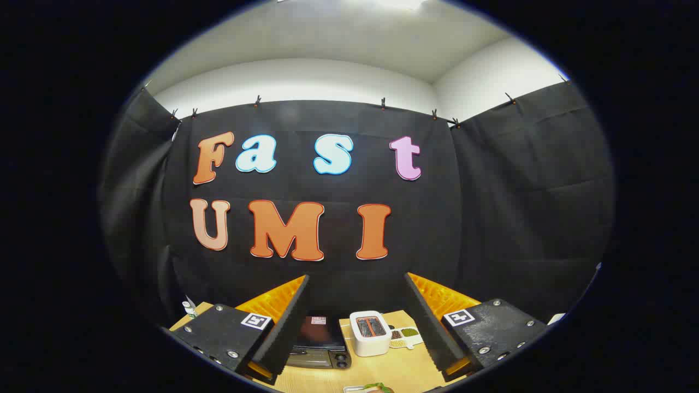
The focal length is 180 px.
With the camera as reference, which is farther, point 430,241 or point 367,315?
point 430,241

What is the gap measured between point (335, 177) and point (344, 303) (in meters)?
0.680

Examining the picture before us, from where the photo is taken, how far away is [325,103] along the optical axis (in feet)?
2.802

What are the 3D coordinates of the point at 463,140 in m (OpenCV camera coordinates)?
(0.669, -0.449, 0.886)

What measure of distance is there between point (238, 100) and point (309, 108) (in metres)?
1.154

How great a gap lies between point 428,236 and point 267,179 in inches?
32.99

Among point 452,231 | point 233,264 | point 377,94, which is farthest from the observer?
point 377,94

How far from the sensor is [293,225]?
0.733m

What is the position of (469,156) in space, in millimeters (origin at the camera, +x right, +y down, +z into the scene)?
(666, -317, 855)

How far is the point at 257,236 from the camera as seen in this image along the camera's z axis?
70.0 centimetres

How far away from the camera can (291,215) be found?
2.430ft

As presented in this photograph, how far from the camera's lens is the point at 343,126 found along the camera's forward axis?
0.849 m

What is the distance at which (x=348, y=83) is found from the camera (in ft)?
4.802

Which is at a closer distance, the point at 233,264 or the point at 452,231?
the point at 233,264

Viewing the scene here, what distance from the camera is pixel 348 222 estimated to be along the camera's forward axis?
0.778 meters

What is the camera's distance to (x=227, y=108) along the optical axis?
2.490 ft

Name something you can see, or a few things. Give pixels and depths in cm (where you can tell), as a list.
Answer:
- small white dish [404,336]
- dark toaster oven [319,343]
- white plate [367,388]
- white pop-up toaster [370,332]: 42.4 cm
- wooden table [401,368]
- small white bottle [189,309]

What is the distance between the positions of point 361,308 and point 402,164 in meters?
0.855
